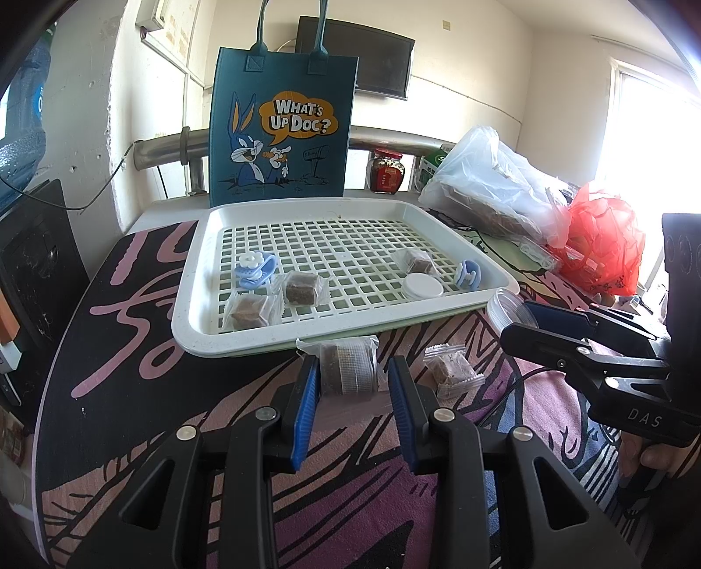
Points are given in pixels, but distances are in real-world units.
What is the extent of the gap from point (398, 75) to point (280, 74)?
1419 millimetres

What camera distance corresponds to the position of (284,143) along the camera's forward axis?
41.9 cm

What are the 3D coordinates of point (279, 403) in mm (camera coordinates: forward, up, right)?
(88, -39, -26)

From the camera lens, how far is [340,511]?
0.106 m

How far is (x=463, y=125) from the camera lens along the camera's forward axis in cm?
169.7

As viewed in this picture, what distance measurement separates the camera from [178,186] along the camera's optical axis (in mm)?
685

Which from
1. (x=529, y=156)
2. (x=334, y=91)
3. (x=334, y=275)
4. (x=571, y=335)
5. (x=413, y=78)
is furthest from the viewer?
(x=529, y=156)

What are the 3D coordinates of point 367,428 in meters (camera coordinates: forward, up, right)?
(0.151, -0.083, 0.010)

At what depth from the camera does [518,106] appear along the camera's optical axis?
66.86 inches

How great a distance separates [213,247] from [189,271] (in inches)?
3.25

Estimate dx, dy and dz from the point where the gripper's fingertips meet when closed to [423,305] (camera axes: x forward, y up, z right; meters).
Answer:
(0.064, 0.026, 0.053)

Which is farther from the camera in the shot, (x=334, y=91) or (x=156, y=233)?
(x=334, y=91)

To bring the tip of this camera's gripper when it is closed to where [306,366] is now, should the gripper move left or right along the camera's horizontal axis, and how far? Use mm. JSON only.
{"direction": "left", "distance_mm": 18}

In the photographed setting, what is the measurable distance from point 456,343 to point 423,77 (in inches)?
77.50

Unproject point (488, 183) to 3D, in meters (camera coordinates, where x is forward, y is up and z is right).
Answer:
(0.462, 0.223, 0.276)

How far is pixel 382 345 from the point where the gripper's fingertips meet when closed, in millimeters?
83

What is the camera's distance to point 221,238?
0.296 m

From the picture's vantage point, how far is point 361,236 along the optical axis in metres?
0.342

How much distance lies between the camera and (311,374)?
0.102 meters

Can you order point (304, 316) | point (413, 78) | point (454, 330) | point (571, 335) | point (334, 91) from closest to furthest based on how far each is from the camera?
point (571, 335)
point (304, 316)
point (454, 330)
point (334, 91)
point (413, 78)

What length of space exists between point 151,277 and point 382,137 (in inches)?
22.15

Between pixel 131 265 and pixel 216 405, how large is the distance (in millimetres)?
235

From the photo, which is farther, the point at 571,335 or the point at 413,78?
the point at 413,78

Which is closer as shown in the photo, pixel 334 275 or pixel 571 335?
pixel 571 335

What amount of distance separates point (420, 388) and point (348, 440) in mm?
76

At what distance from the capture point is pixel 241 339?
148 millimetres

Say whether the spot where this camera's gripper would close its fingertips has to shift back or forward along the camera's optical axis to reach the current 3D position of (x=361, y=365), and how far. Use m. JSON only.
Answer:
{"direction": "back", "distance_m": 0.018}
